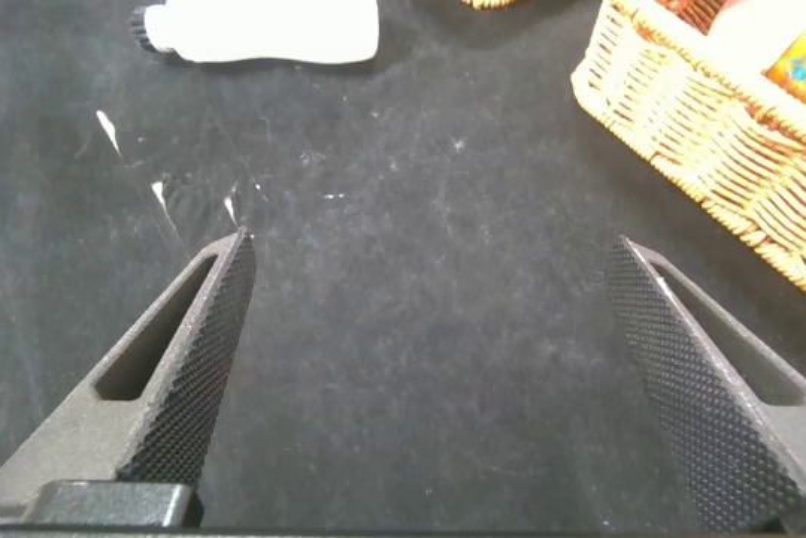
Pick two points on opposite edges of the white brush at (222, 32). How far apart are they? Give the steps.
True size ≈ 15.1 cm
Edges: (133, 32), (378, 32)
Size in pixels = 378 - 133 = 245 px
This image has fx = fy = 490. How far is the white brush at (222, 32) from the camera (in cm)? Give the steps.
Depth = focal length · true size / size in pixels = 490 · 15.1 / 245 = 30.2 cm
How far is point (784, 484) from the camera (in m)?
0.06
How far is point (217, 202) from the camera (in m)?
0.27
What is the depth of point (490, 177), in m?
0.26
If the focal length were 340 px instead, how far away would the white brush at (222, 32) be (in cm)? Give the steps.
Depth = focal length · true size / size in pixels = 340 · 15.1 / 245 = 21.0 cm
